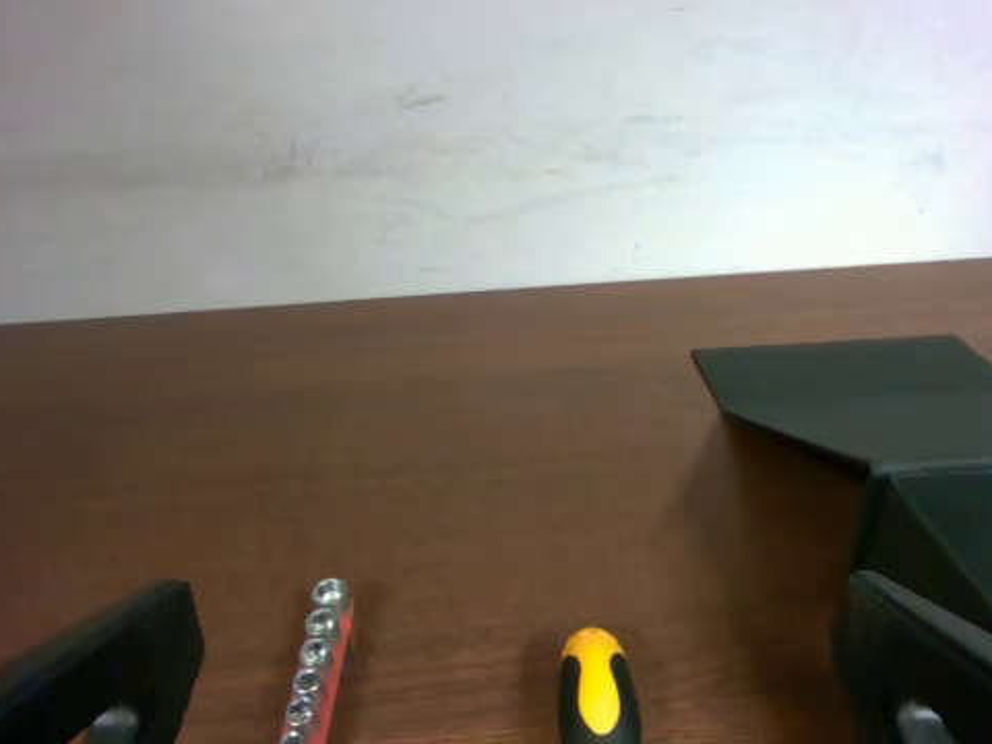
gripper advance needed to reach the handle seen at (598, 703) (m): 0.086
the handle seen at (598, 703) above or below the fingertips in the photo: below
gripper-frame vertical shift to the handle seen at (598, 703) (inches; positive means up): -5.1
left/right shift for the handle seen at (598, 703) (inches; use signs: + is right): 1.1
